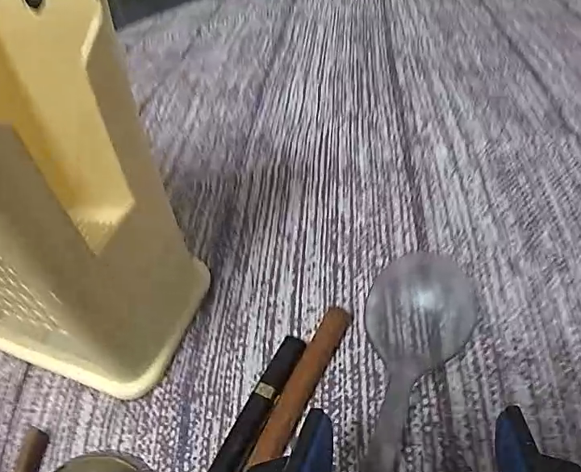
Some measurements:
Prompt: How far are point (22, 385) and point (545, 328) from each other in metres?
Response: 0.206 m

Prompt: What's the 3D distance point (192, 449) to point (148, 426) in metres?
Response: 0.020 m

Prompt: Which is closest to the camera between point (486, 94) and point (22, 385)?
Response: point (22, 385)

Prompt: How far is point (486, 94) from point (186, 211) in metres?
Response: 0.170 m

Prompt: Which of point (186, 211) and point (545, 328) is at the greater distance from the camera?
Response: point (186, 211)

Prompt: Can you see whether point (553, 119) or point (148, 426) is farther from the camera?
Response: point (553, 119)

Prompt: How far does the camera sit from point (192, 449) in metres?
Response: 0.145 m

